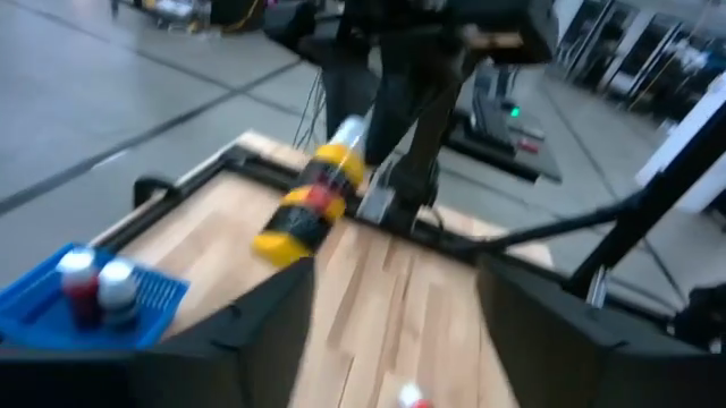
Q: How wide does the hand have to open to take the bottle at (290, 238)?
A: Around 3.1 cm across.
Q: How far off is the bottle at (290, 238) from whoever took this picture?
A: Roughly 18.6 cm.
